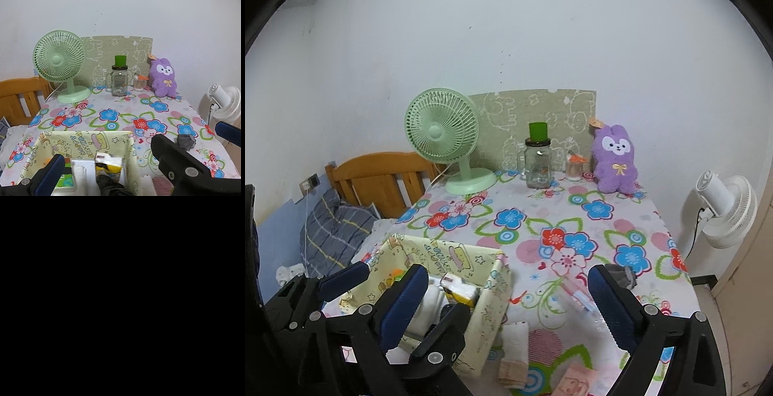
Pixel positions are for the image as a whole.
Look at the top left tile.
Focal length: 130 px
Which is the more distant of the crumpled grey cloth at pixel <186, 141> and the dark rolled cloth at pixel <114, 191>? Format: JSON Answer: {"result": "crumpled grey cloth"}
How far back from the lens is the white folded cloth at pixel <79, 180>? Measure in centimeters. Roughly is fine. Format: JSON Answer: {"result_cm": 20}
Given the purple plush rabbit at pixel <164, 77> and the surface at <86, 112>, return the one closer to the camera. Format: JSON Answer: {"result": "surface at <86, 112>"}
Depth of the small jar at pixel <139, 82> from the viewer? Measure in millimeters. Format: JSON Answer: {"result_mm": 643}
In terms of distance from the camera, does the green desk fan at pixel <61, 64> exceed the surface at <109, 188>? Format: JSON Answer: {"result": true}
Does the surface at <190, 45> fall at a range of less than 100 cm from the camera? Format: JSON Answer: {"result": true}
